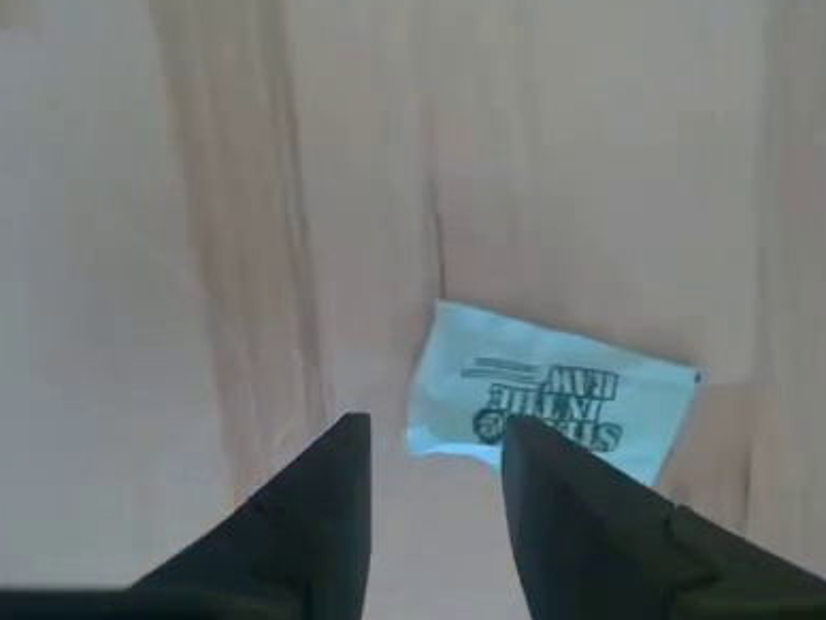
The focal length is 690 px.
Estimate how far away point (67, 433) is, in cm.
13.8
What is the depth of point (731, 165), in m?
0.130
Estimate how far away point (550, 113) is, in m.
0.126
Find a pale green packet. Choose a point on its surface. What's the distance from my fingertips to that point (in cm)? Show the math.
Where the fingertips would meet: at (438, 441), depth ≈ 10.9 cm
Pale green packet: at (505, 367), depth ≈ 13.9 cm
Forward = object depth − fingertip depth = 13.9 − 10.9 = 3.0 cm
Right of the fingertips ≈ 1.6 cm
Down from the fingertips ≈ -1.0 cm
Straight-line distance = √(forward² + right² + down²) = √(3.0² + 1.6² + (-1.0)²) = 3.5 cm
